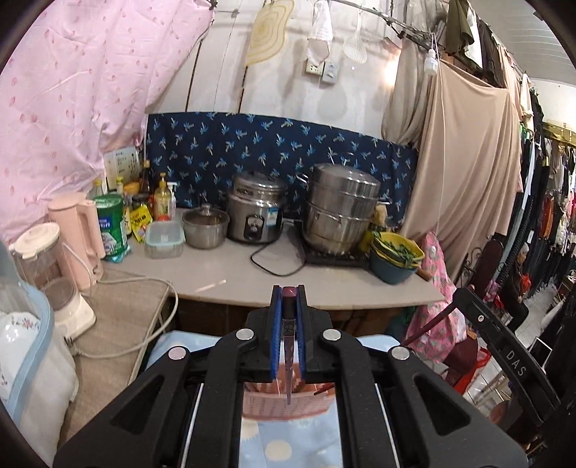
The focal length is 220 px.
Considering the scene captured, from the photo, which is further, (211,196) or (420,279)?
(211,196)

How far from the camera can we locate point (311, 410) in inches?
12.95

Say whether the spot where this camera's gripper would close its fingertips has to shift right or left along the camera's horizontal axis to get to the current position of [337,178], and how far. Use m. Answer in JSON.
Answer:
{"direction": "right", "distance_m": 0.169}

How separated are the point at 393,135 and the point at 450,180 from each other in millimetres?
416

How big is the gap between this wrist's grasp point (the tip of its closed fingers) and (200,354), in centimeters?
7.1

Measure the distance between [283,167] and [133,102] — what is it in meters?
0.775

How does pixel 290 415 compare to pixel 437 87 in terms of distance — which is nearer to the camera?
pixel 290 415

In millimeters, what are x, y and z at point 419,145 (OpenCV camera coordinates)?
(739, -496, 1026)

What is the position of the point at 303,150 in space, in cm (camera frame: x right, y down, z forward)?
(7.2, -39.7, 100.9)

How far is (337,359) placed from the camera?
0.067m

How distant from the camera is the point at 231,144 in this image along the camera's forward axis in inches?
37.81

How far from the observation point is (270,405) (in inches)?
11.36

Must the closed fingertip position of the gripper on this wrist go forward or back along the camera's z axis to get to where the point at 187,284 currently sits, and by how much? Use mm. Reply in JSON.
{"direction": "forward", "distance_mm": 475}

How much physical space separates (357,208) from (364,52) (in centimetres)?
78.8

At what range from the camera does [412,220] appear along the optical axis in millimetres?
1091

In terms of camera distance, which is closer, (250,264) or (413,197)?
(250,264)

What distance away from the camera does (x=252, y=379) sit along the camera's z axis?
6.3 centimetres

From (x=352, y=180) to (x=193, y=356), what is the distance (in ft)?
2.422

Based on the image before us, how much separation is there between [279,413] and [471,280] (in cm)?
147.4

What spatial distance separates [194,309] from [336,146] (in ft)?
3.157

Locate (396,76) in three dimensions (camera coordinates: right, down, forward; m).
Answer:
(0.613, -0.891, 0.912)

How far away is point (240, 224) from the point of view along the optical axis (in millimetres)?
843

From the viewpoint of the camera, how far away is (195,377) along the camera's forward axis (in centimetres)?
5.9

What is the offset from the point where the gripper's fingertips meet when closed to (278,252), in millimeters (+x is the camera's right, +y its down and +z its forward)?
(-42, 41, 755)

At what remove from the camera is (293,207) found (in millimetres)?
1162
